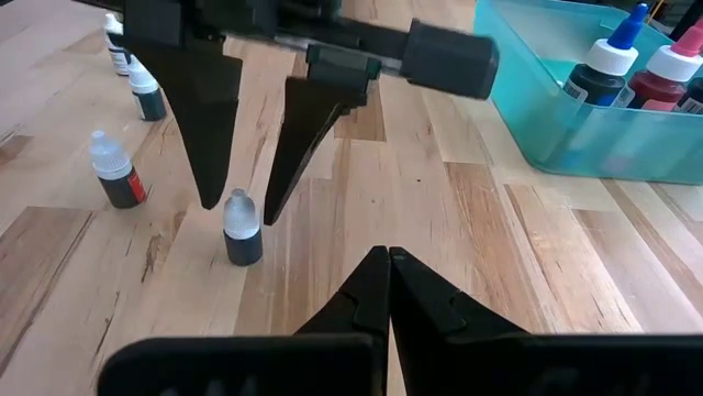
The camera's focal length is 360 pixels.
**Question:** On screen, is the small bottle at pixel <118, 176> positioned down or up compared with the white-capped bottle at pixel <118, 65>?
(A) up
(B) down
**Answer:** (B)

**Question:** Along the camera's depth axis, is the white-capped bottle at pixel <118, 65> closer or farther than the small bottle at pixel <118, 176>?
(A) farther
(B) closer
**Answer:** (A)

